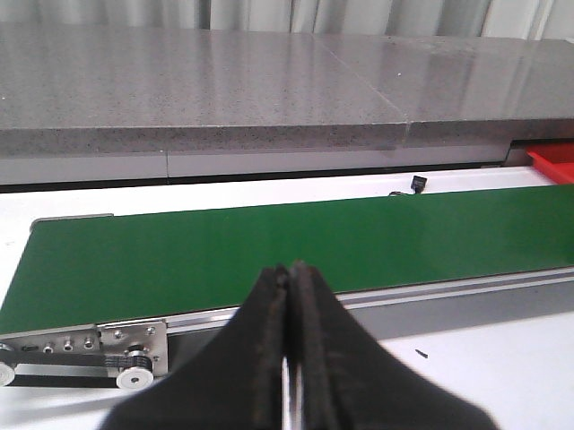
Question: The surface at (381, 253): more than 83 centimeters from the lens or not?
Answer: Nope

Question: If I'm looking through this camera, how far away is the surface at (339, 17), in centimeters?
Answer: 125.8 centimeters

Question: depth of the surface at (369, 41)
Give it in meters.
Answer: 1.173 meters

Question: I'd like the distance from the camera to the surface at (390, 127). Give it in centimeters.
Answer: 69.0 centimeters

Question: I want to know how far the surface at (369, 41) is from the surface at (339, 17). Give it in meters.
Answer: 0.148 meters

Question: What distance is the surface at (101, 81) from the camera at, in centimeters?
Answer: 74.4 centimeters

